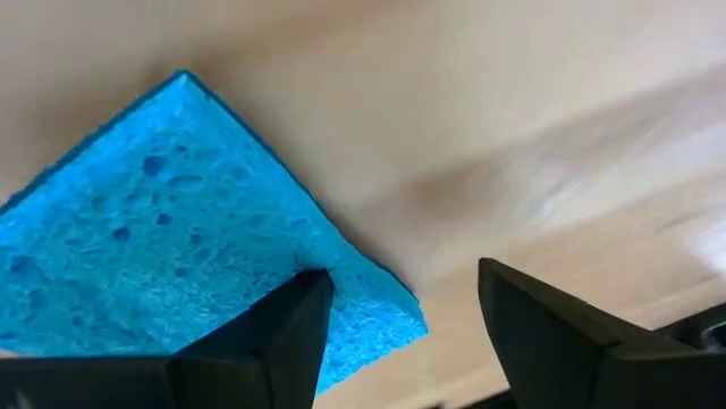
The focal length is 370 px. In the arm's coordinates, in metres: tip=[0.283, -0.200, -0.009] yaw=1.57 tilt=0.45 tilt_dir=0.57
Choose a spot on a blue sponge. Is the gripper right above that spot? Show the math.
Blue sponge: at (167, 225)
Going straight down, the gripper lands at: (396, 264)
Offset right in the picture: about -0.053 m
Offset up in the picture: about 0.034 m
Picture right, in the arm's axes = (cos(yaw), sin(yaw)) = (cos(1.57), sin(1.57)) = (0.001, 1.000)
Picture up, in the arm's axes = (-sin(yaw), cos(yaw)) = (-1.000, 0.001)
Move = offset right * picture right + offset up * picture up = -0.053 * (0.001, 1.000) + 0.034 * (-1.000, 0.001) = (-0.034, -0.053) m
Goal = tip + move = (0.283, -0.200) + (-0.034, -0.053) = (0.249, -0.253) m
Distance to move = sqrt((-0.034)^2 + (-0.053)^2) = 0.063 m
Lined up (within 0.02 m)? 0.063 >= 0.02, so no
